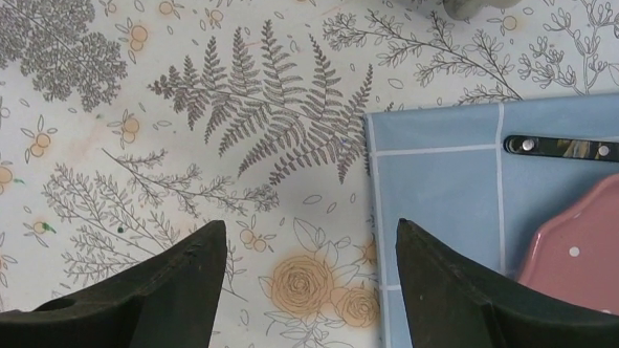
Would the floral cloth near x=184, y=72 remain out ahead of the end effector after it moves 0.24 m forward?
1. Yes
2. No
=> 2. No
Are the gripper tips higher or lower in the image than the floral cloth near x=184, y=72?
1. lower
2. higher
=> 1. lower
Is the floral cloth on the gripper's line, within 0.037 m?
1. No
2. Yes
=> 1. No
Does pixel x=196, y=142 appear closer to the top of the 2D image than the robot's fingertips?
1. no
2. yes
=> 2. yes
